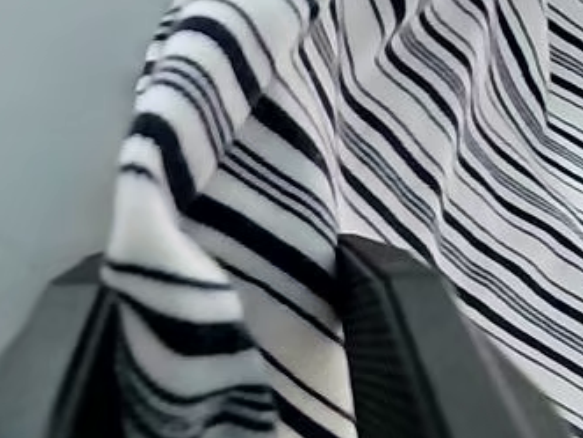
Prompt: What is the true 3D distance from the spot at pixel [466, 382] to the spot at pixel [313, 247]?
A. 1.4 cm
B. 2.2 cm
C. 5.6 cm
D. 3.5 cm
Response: D

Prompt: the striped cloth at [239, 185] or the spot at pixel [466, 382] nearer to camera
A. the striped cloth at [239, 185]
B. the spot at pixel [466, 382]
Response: B

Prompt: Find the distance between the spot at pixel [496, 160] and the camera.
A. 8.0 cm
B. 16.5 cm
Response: B

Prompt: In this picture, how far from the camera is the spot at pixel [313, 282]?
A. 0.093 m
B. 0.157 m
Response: A

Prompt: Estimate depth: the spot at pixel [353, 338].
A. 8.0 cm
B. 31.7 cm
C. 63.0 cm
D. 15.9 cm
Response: A

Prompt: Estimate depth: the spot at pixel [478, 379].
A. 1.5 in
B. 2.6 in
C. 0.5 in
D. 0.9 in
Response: B

